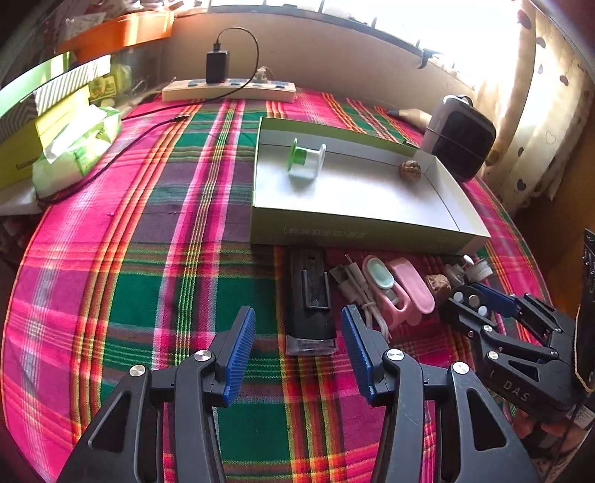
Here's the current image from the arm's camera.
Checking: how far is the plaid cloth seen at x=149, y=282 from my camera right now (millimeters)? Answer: 127
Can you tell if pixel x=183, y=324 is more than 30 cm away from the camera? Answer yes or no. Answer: no
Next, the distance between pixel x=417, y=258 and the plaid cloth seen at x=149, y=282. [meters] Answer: 0.213
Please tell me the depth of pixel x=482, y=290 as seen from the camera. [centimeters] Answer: 15.7
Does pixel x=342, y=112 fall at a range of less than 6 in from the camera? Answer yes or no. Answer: no
